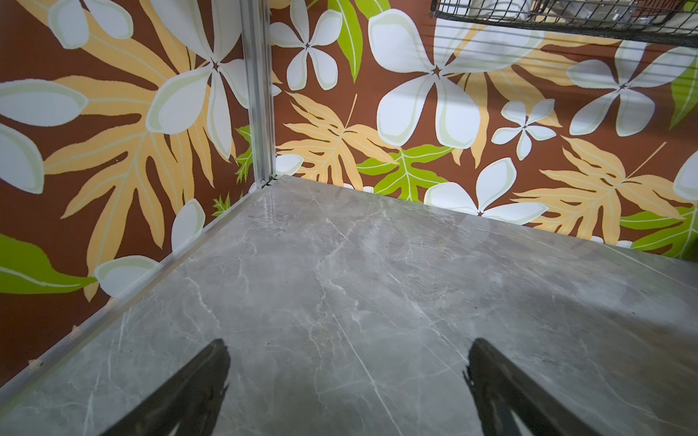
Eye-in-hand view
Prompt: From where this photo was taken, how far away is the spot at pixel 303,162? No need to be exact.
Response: Estimated at 55 cm.

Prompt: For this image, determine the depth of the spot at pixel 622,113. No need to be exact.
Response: About 38 cm.

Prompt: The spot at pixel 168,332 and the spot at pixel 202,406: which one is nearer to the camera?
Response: It looks like the spot at pixel 202,406 is nearer.

